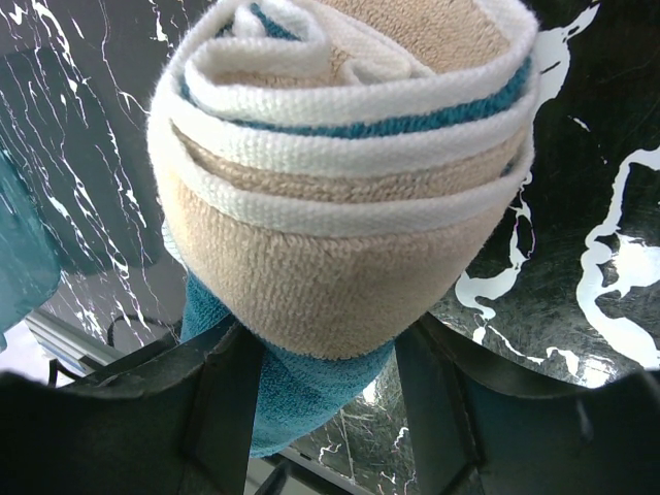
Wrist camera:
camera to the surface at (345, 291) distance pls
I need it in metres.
0.07

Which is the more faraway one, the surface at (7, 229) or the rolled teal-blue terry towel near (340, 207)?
surface at (7, 229)

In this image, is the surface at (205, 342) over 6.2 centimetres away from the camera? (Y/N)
Y

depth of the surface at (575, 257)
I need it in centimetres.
12

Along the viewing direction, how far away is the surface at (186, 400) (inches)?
3

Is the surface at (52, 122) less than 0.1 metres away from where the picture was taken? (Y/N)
N

